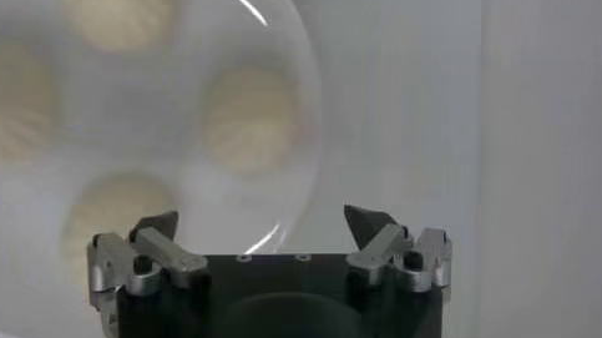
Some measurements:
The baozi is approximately 78 millimeters in width.
